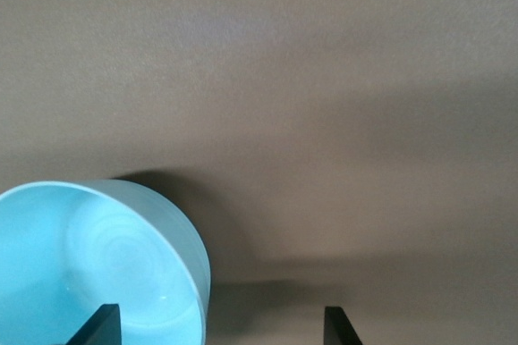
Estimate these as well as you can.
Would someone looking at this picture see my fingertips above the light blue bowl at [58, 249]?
No.
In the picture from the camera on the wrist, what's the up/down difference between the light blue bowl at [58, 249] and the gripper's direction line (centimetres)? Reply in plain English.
On the wrist cam picture, the light blue bowl is away from where the fingers aim, vertically, by 1.9 centimeters up.
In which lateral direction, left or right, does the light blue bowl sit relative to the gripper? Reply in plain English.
To bring the tool in line with the light blue bowl, nudge it left.
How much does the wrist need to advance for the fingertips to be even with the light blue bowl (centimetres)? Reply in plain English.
The forward offset of the light blue bowl from the gripper's fingertips along the gripper's axis is 4.1 centimeters.
